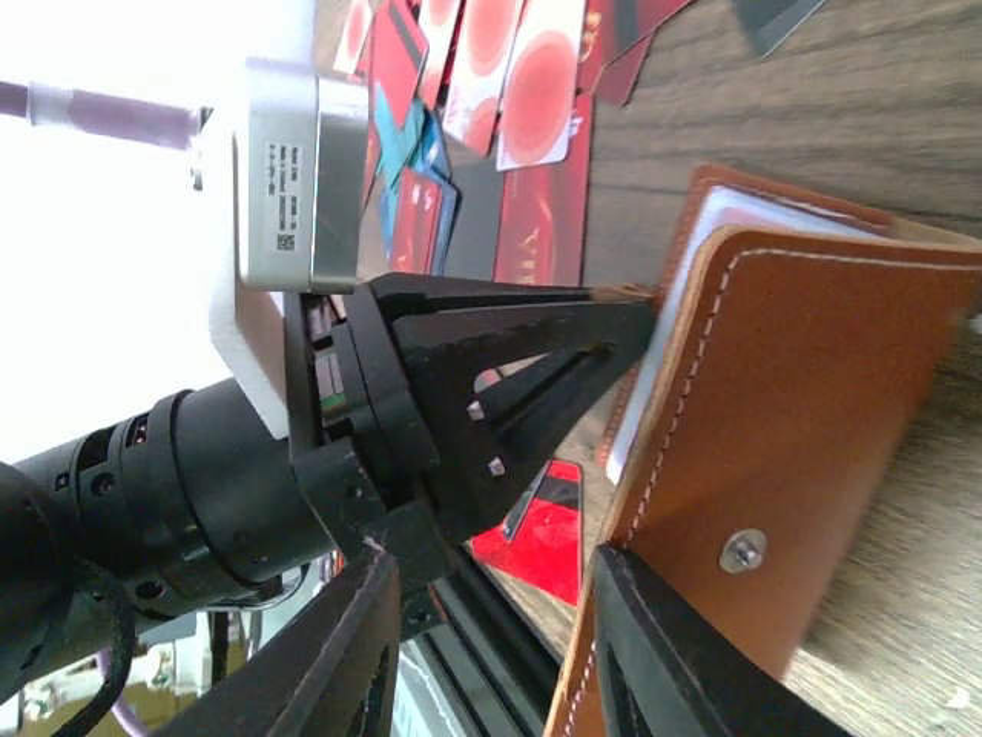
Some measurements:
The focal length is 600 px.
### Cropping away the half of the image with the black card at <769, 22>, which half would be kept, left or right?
left

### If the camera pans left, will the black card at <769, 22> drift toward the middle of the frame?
no

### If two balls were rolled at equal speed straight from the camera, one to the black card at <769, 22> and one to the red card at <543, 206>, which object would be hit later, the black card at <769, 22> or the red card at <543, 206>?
the red card

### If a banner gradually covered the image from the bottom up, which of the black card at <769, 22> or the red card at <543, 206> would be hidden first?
the red card

